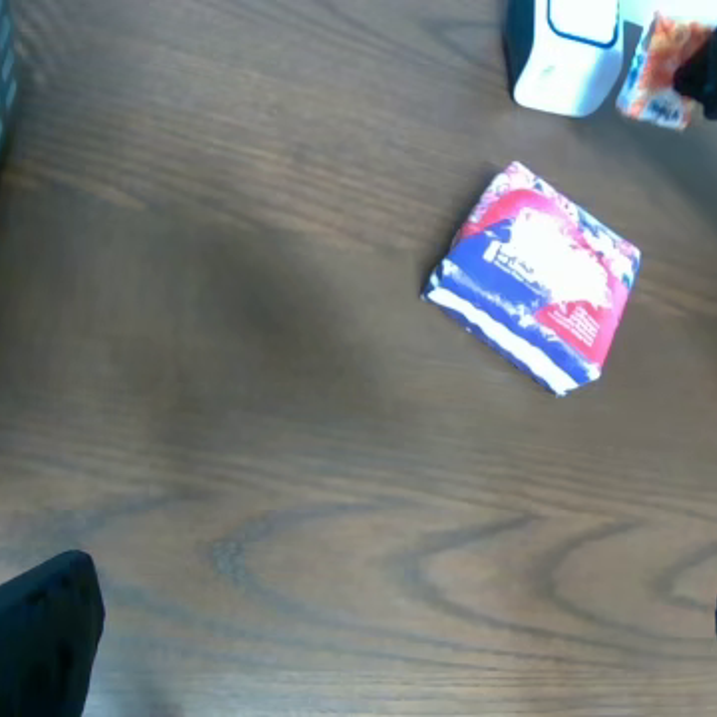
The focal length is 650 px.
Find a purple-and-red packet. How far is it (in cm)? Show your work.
Position in the image: (534, 271)
Edge pixels: (465, 225), (613, 333)
Size in the image = √((613 - 465)² + (333 - 225)²) = 183 px
Physical size ≈ 13.5 cm
Depth = focal length · physical size / size in the image = 650 · 13.5 / 183 = 48.0 cm
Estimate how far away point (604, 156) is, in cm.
60.0
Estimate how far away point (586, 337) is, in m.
0.47
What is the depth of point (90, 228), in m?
0.41
